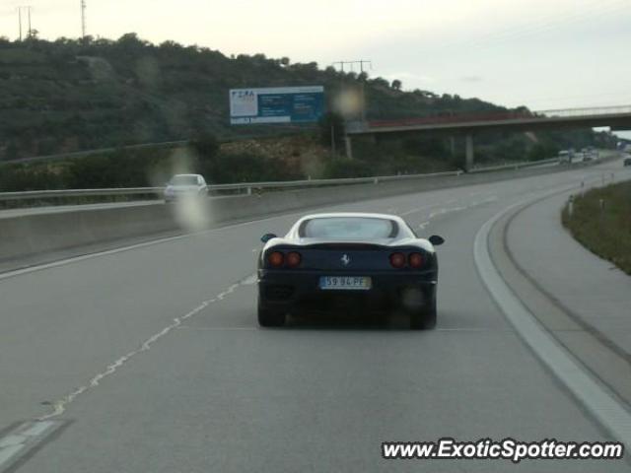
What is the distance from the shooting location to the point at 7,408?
27.1 ft

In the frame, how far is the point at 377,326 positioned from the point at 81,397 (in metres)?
4.96

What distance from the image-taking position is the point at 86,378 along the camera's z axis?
944 cm

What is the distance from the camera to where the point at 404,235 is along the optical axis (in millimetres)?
12898

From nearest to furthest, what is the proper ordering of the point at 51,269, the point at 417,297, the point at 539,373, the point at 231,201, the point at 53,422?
the point at 53,422 → the point at 539,373 → the point at 417,297 → the point at 51,269 → the point at 231,201

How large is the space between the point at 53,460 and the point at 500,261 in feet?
52.8

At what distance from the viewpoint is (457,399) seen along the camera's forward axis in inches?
336

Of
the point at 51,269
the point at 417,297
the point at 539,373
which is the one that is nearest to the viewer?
the point at 539,373

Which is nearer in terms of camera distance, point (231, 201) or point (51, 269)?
point (51, 269)

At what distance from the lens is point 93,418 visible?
311 inches

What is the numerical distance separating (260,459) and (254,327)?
5.96 metres

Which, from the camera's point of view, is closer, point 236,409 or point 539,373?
point 236,409

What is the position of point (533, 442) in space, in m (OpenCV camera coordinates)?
(1.35, 1.28, 7.13)

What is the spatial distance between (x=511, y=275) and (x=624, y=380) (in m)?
9.69

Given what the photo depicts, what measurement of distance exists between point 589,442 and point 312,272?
212 inches

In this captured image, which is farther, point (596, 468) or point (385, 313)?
point (385, 313)

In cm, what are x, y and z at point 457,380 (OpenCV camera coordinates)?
(115, 117, 933)

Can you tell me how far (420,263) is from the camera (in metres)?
12.2

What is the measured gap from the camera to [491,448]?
697 cm

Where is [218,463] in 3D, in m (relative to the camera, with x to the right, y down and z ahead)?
(-0.56, 1.31, 6.64)

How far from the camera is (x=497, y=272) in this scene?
1967 cm

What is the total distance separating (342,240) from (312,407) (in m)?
4.32

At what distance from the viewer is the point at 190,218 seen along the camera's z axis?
110ft
